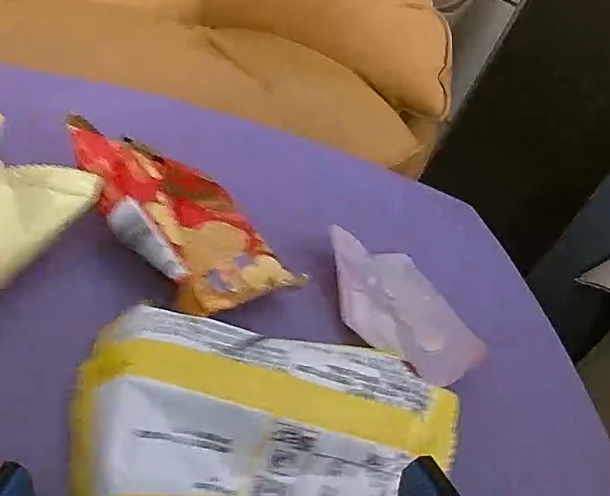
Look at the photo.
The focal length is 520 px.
Operator: What is the distance between the camera and the point at <554, 237>?
Robot: 59.8 cm.
Operator: What is the depth value of the point at <193, 279>?
Robot: 15.7 cm.
Operator: Identify whichever of the point at <80, 25> and the point at <435, 86> lies farther from the camera.
Robot: The point at <435, 86>.
Operator: Estimate, in the real 3D scene, the distance from the point at <554, 237> to the point at <590, 55>.
Robot: 27.1 cm.
Operator: Depth-wise, how much farther is the point at <590, 55> than the point at <210, 148>?
Robot: 34.7 cm.
Operator: Where along the depth axis is the point at <156, 188>, counting from the camera?
Robot: 16.9 cm.
